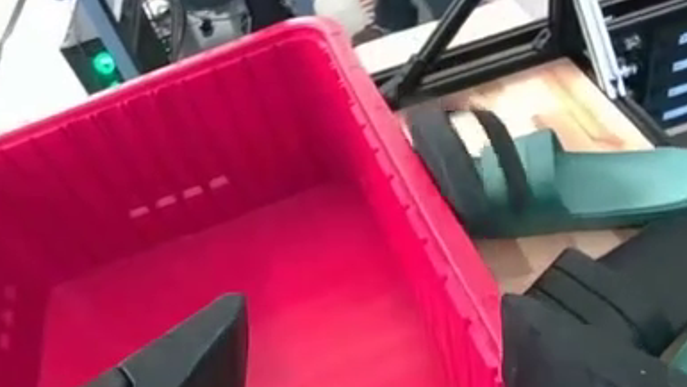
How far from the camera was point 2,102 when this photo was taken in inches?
118.39

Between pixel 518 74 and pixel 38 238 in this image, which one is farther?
pixel 518 74

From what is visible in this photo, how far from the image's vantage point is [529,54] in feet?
2.579

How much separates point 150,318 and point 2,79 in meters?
3.176

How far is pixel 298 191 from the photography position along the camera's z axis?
67.8 cm

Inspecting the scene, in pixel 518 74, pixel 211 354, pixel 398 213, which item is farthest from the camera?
pixel 518 74

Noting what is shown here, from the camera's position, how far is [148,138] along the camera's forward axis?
58.5 centimetres

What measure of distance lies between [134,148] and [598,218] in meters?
0.457

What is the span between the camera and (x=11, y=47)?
347.1 cm

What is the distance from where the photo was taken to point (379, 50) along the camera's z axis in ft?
2.849

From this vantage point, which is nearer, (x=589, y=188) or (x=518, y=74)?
(x=589, y=188)

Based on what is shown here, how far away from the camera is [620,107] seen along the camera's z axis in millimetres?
696

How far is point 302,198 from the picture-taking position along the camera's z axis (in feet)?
2.232

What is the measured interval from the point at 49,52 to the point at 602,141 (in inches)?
132.55

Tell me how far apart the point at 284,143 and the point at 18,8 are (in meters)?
4.074

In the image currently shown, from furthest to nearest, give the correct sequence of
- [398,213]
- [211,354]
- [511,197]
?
1. [511,197]
2. [398,213]
3. [211,354]

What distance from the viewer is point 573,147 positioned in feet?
2.189

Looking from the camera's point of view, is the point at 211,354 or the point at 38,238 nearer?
the point at 211,354

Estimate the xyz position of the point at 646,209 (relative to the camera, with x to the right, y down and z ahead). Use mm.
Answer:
(270, 15, 517)

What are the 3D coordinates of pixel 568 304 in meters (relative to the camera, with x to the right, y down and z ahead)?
(0.182, 0.090, 0.468)

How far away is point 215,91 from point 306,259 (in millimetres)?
196

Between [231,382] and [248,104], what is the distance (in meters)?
0.516

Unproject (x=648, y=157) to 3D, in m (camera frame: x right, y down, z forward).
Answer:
(0.291, -0.034, 0.558)
